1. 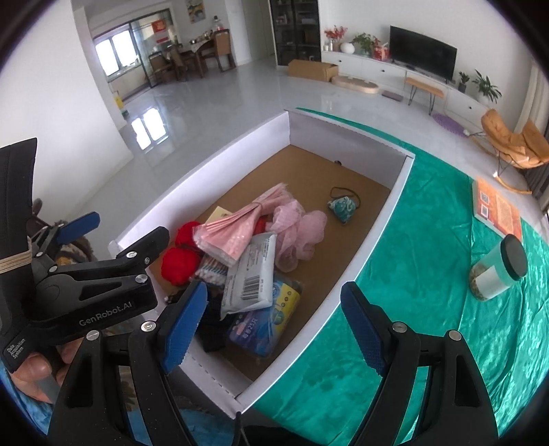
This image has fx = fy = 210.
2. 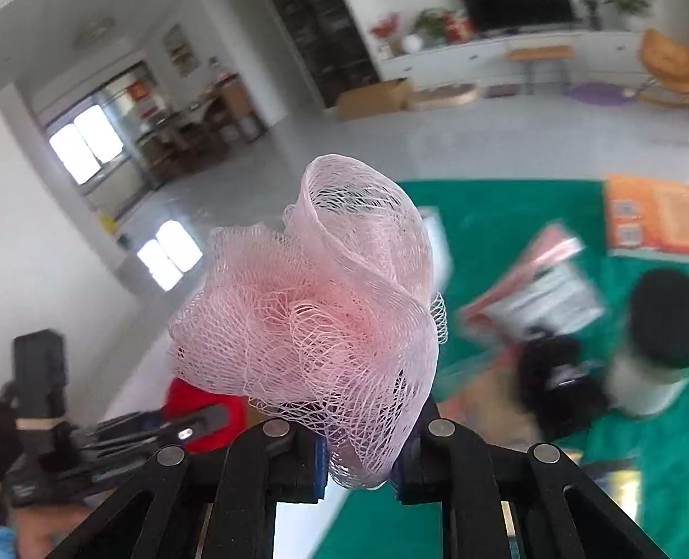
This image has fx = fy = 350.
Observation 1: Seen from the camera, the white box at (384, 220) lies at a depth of 10 inches.
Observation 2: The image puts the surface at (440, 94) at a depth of 95 inches.
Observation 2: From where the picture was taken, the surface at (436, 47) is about 92 inches away.
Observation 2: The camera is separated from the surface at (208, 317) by 4 inches.
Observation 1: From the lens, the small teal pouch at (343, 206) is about 13 inches away.
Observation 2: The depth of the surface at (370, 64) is 109 inches.
